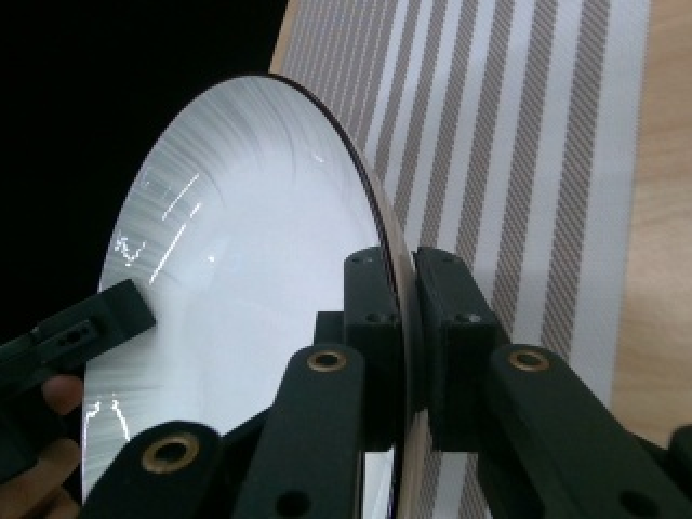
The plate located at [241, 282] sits 18.5 centimetres from the camera.
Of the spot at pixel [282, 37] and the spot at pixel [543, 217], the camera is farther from the spot at pixel [282, 37].
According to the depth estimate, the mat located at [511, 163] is 19.4 centimetres from the camera.
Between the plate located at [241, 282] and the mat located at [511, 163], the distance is 12.1 centimetres.
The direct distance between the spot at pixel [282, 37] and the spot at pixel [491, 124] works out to 29.2 centimetres.
